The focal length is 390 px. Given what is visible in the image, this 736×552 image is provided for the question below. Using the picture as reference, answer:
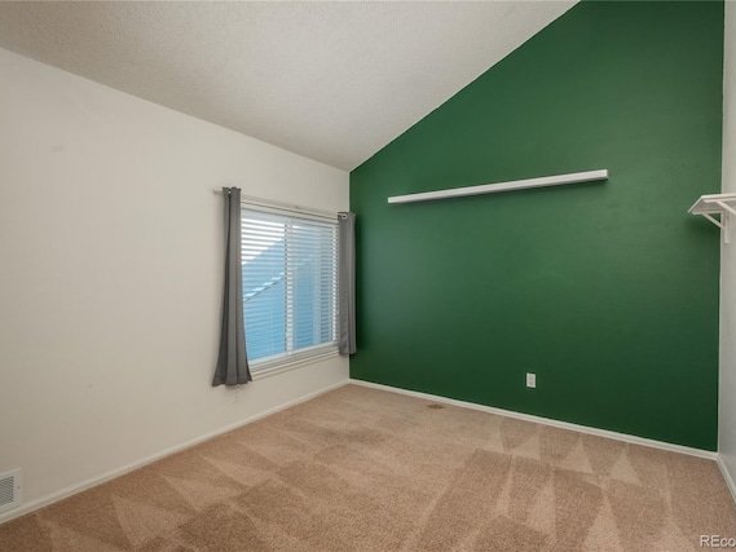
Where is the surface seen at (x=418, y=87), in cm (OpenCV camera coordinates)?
(45, -168, 343)

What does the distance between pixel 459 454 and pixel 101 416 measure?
2.36 metres

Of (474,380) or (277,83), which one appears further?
(474,380)

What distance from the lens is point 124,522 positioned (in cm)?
199

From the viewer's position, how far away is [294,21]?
2397 millimetres

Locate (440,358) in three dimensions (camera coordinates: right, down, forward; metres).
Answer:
(0.72, 0.83, 3.85)

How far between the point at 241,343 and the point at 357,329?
158cm

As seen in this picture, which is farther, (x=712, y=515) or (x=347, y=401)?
(x=347, y=401)

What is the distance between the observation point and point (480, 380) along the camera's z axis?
3.61 metres

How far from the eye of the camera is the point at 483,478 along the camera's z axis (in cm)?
239

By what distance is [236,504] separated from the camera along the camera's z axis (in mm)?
2129

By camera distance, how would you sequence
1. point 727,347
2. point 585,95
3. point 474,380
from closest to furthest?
point 727,347, point 585,95, point 474,380

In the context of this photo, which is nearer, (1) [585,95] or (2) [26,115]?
(2) [26,115]

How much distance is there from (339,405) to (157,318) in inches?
72.9

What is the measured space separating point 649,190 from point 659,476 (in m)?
1.96

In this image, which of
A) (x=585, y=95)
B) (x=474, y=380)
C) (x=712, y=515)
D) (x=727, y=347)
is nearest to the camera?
(x=712, y=515)

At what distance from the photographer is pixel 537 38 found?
3297mm

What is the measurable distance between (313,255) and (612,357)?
2814 millimetres

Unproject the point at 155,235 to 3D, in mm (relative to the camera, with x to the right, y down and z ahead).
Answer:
(-1465, -277, 2669)

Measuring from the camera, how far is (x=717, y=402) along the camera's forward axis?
2670 millimetres

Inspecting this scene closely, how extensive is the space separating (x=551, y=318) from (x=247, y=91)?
9.84 feet

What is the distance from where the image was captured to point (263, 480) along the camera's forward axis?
238cm

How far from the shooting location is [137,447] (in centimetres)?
258
